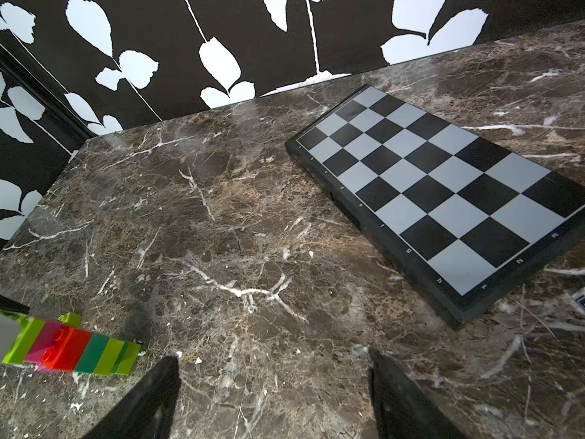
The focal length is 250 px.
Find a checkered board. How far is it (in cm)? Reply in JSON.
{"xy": [461, 210], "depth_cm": 22.2}
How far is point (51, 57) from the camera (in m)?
0.60
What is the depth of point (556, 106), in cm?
27.2
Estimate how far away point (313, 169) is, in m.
0.31
